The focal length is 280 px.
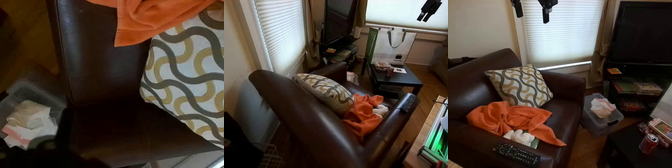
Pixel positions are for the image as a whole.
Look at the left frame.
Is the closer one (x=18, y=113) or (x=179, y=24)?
(x=179, y=24)

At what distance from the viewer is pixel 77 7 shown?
0.797 m

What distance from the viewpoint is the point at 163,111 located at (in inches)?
39.62

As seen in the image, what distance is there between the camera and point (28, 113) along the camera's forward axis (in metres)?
1.116

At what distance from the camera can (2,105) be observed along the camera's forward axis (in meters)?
1.156

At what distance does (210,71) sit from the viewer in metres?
0.740

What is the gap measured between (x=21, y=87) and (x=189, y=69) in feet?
2.284

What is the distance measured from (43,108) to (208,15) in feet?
2.309

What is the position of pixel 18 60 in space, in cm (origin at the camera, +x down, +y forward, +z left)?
(-11.9, 135.6, 46.3)

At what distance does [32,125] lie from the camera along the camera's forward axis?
1118 mm

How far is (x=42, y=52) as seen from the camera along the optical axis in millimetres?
1365

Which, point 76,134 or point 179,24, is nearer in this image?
point 179,24

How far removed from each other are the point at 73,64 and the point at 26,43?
53.1 cm

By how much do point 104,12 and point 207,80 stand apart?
0.345m

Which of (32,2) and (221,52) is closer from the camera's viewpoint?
(221,52)

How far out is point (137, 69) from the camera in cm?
93.7

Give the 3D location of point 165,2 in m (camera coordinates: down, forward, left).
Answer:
(-0.211, 0.730, -0.137)
